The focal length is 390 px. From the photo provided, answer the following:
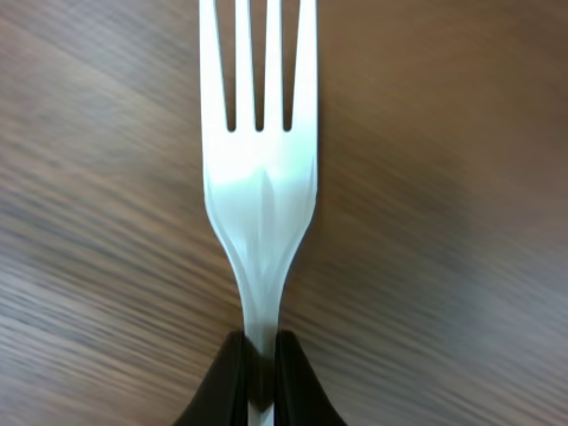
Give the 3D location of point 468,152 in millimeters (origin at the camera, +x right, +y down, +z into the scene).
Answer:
(51, -17, 109)

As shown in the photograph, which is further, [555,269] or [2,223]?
[555,269]

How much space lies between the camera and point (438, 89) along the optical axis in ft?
0.345

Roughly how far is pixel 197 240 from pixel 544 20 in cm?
11.1

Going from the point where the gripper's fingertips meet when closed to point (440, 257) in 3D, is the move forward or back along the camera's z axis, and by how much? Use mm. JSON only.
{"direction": "forward", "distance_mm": 19}

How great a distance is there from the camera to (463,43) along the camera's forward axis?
0.104 metres

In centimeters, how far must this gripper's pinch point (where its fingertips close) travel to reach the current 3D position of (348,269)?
3.4

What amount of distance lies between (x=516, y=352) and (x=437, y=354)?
2.6cm

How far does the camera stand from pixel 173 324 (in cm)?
10.6

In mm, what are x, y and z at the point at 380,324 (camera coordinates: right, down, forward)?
(28, 33, 115)

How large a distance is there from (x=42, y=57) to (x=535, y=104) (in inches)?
5.15

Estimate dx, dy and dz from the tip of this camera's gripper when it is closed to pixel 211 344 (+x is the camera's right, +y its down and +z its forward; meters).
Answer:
(-0.015, 0.004, 0.014)

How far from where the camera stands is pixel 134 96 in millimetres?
95

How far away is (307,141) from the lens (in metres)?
0.100

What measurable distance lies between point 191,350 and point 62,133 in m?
0.068

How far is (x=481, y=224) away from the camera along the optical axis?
0.373ft

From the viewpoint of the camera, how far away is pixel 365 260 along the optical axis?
0.363ft

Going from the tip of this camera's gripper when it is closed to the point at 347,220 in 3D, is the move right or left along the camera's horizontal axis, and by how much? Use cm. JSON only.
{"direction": "right", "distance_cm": 2.3}

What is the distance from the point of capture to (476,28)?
0.341 ft

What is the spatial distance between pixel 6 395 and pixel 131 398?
3.4cm

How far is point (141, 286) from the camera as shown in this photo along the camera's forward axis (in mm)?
103

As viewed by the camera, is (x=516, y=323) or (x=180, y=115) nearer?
(x=180, y=115)

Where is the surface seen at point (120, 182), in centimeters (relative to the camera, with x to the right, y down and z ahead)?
(-4.3, -0.8, 9.8)
